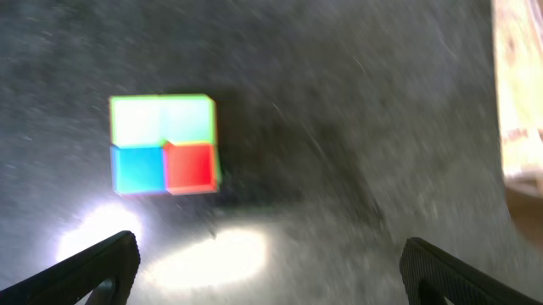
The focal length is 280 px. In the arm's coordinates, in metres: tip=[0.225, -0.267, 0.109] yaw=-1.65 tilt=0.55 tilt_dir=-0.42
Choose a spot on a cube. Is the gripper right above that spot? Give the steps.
Cube: at (164, 145)
Spot straight below the gripper: (242, 200)
Offset right in the image ≈ -0.046 m
Offset up in the image ≈ 0.034 m
Image right, in the arm's axes = (cos(yaw), sin(yaw)) = (cos(-1.65), sin(-1.65)) = (-0.079, -0.997)
Image up, in the arm's axes = (-sin(yaw), cos(yaw)) = (0.997, -0.079)
Move = offset right × image right + offset up × image up = -0.046 × (-0.079, -0.997) + 0.034 × (0.997, -0.079) = (0.038, 0.043) m
Goal = tip + move = (0.225, -0.267) + (0.038, 0.043) = (0.263, -0.224) m
Distance to move = √(0.038² + 0.043²) = 0.057 m
Lined up (within 0.02 m)? 0.057 ≥ 0.02, so no
